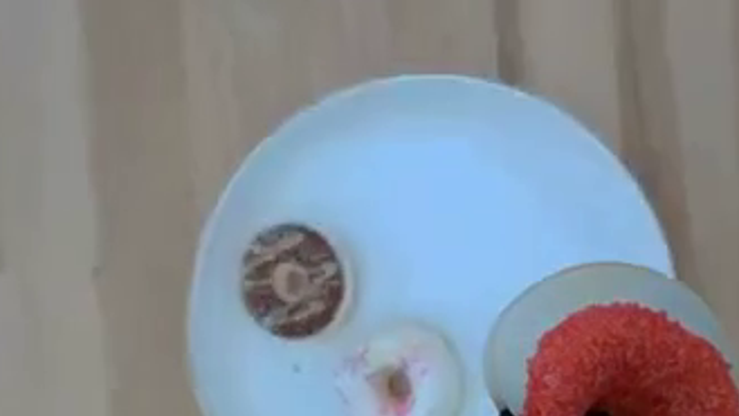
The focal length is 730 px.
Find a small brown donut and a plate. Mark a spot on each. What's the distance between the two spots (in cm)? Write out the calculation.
Small brown donut: pixel (293, 268), depth ≈ 29.7 cm
Plate: pixel (461, 190), depth ≈ 29.9 cm
Difference in the image plane ≈ 7.6 cm
Depth difference = 29.9 − 29.7 = 0.2 cm
Distance = √(difference in the image plane² + depth difference²) = √(7.6² + 0.2²) = 7.6 cm
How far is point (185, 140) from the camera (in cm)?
31.9
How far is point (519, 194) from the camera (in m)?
0.296
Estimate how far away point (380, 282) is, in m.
0.302
